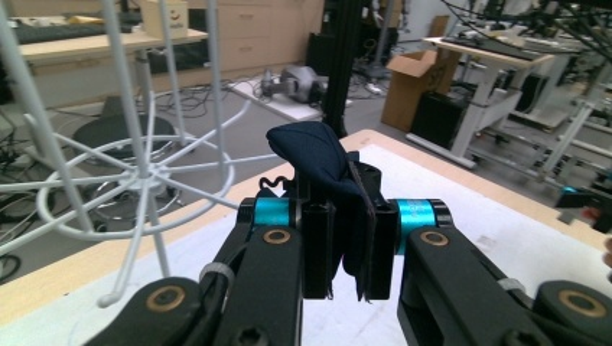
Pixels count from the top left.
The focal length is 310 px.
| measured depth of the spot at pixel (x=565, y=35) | 1.53 m |
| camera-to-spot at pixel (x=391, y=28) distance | 3.62 m |
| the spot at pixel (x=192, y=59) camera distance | 2.67 m |
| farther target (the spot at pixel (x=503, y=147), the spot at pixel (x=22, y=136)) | The spot at pixel (x=503, y=147) |
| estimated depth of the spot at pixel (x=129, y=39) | 1.28 m |
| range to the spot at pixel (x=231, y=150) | 1.91 m |
